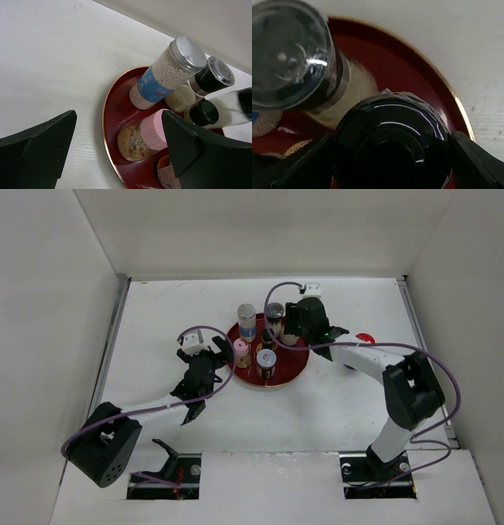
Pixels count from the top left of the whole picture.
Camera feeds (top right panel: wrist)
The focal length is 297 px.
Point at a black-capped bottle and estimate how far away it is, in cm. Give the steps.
Location: (391, 155)
Opposite edges: (334, 156), (451, 156)
Span in the image = 451 − 334 = 117 px
Real span ≈ 5.4 cm
Depth = focal length × real span ÷ span in the image = 297 × 5.4 ÷ 117 = 13.7 cm
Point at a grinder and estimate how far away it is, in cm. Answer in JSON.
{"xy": [278, 53], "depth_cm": 15.1}
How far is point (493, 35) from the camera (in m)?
0.278
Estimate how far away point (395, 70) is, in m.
0.280
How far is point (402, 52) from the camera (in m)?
0.271
